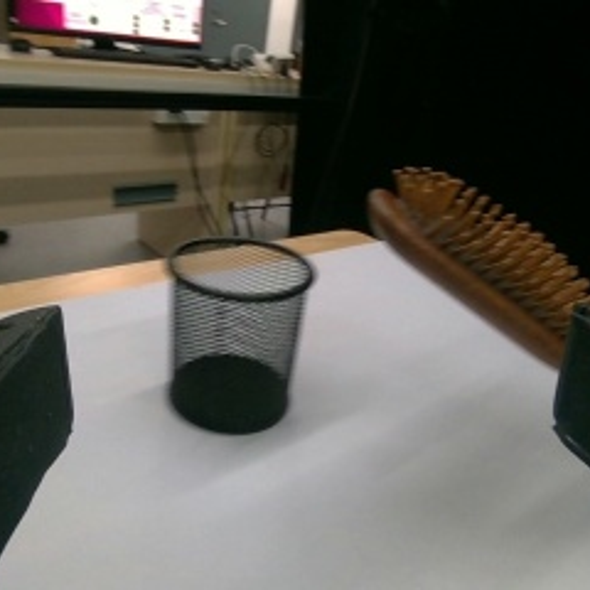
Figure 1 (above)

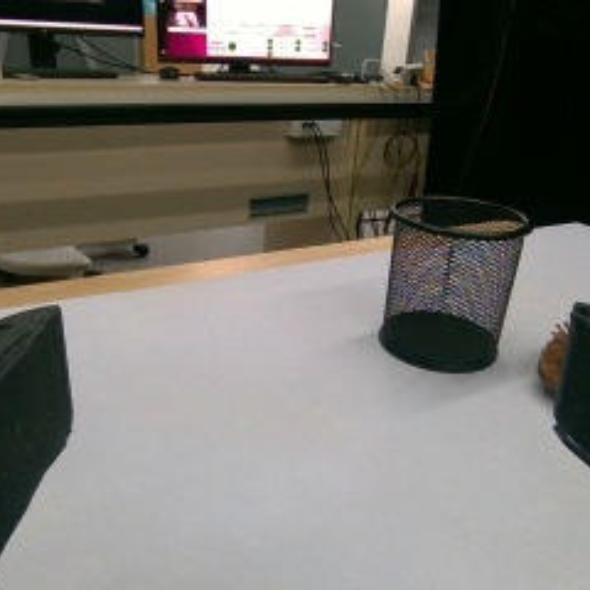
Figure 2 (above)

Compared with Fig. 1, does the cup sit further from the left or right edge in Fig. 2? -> left
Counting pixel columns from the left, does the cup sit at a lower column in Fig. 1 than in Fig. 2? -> yes
